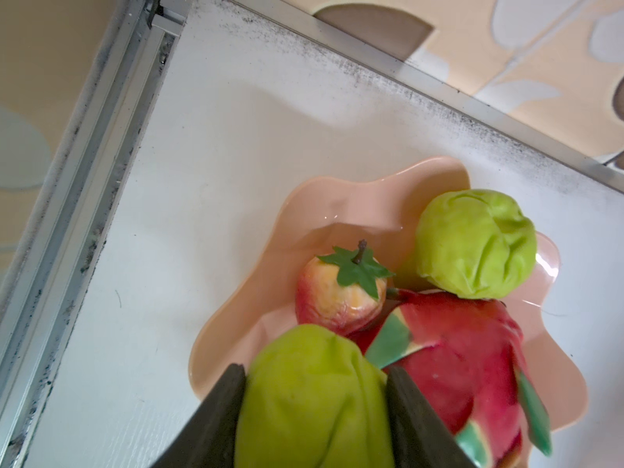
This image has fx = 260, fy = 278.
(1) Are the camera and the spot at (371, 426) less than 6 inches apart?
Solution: Yes
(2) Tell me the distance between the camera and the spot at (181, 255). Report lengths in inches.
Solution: 7.6 inches
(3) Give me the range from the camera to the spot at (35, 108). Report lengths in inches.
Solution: 7.5 inches
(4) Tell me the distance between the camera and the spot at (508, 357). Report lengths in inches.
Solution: 5.1 inches
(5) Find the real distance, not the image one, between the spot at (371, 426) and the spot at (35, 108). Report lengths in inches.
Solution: 11.0 inches
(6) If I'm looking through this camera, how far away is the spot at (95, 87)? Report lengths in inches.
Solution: 9.1 inches
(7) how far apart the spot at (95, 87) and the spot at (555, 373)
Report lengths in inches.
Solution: 16.5 inches
